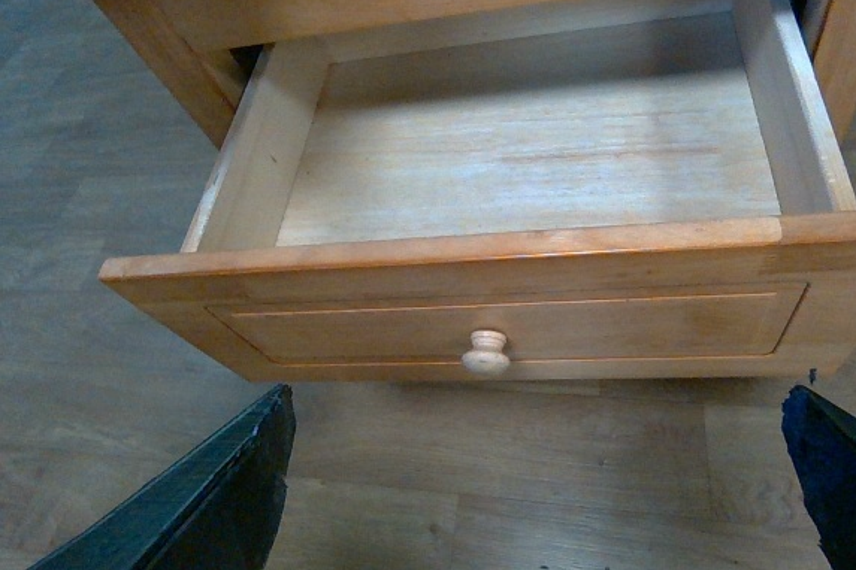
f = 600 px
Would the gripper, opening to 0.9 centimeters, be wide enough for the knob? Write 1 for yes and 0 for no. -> 0
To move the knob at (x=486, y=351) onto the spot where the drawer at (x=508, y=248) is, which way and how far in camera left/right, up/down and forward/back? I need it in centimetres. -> right by 0.9 centimeters, then up by 5.0 centimeters, then back by 5.5 centimeters
